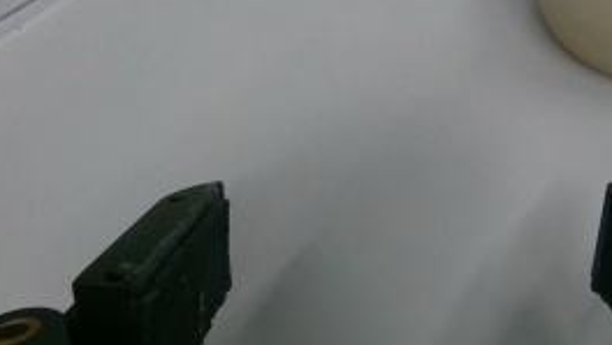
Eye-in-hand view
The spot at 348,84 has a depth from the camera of 0.150 metres.
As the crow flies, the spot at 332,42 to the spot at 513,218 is 0.076 metres.
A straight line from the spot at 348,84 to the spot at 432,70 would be 0.025 metres long.
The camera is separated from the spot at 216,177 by 0.141 metres.
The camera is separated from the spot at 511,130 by 0.136 metres.
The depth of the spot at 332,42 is 0.157 metres.
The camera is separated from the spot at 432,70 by 0.148 metres.
